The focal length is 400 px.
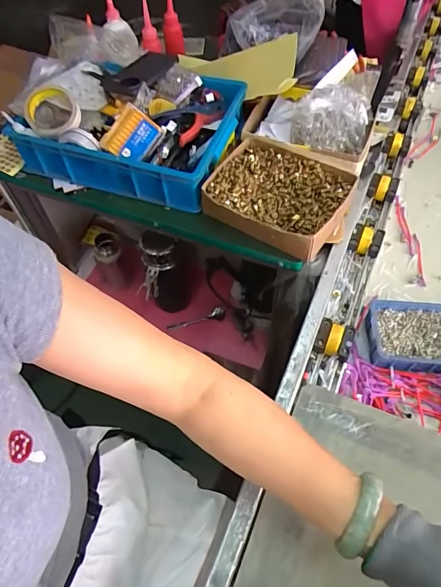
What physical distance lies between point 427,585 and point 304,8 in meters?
0.898

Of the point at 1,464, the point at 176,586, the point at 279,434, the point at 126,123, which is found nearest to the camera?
the point at 1,464

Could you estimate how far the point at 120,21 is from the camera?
938 mm

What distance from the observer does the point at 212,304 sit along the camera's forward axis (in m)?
1.001

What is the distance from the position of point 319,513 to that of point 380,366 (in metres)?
0.314

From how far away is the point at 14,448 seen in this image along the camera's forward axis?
0.814 feet

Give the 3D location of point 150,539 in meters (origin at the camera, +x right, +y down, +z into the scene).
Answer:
(-0.087, 0.307, 0.504)

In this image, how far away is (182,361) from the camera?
356 mm

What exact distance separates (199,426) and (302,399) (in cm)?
19.4

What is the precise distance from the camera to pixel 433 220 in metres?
0.791

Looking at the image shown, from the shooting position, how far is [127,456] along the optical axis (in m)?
0.533

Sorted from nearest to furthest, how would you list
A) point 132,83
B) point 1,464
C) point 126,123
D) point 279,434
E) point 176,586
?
point 1,464 → point 279,434 → point 176,586 → point 126,123 → point 132,83

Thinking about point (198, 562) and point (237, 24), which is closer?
point (198, 562)

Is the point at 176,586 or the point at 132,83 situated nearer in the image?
the point at 176,586

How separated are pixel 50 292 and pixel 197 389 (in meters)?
0.154

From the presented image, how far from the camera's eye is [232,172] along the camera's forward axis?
2.243ft

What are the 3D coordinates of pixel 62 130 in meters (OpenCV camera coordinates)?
(-0.273, -0.281, 0.696)

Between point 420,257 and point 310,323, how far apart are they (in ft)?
1.006

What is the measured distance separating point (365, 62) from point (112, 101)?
0.608 meters

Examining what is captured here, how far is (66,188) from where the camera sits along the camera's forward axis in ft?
2.464

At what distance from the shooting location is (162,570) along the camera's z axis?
49.5 cm

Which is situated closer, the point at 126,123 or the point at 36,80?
the point at 126,123

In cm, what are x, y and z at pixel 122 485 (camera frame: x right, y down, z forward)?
(-12.1, 23.8, 50.0)
